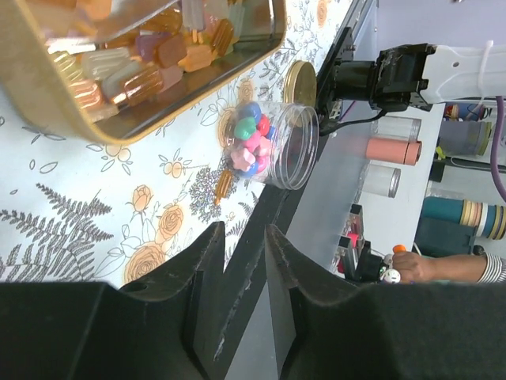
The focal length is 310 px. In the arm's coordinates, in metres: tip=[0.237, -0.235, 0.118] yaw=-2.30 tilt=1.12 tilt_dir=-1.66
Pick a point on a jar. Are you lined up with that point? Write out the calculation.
Jar: at (271, 136)
Going straight down, the gripper lands at: (109, 194)
Error right in the image ≈ 0.140 m
Error up in the image ≈ 0.025 m
Image right, in the arm's axes = (cos(yaw), sin(yaw)) = (cos(-2.30), sin(-2.30)) = (-0.666, -0.746)
Image up, in the arm's axes = (-sin(yaw), cos(yaw)) = (0.746, -0.666)
Move = error right · image right + error up · image up = 0.140 · (-0.666, -0.746) + 0.025 · (0.746, -0.666) = (-0.075, -0.121) m
Target = tip + move = (0.237, -0.235) + (-0.075, -0.121) = (0.162, -0.356) m
Length of the move = √((-0.075)² + (-0.121)²) = 0.142 m
Lined up (within 0.02 m)? 0.142 ≥ 0.02, so no
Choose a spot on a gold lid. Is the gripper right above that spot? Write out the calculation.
Gold lid: at (299, 90)
Going straight down, the gripper lands at: (109, 194)
Error right in the image ≈ 0.271 m
Error up in the image ≈ 0.065 m
Image right, in the arm's axes = (cos(yaw), sin(yaw)) = (cos(-2.30), sin(-2.30)) = (-0.666, -0.746)
Image up, in the arm's axes = (-sin(yaw), cos(yaw)) = (0.746, -0.666)
Move = error right · image right + error up · image up = 0.271 · (-0.666, -0.746) + 0.065 · (0.746, -0.666) = (-0.132, -0.245) m
Target = tip + move = (0.237, -0.235) + (-0.132, -0.245) = (0.105, -0.480) m
Length of the move = √((-0.132)² + (-0.245)²) = 0.278 m
Lined up (within 0.02 m)? 0.278 ≥ 0.02, so no
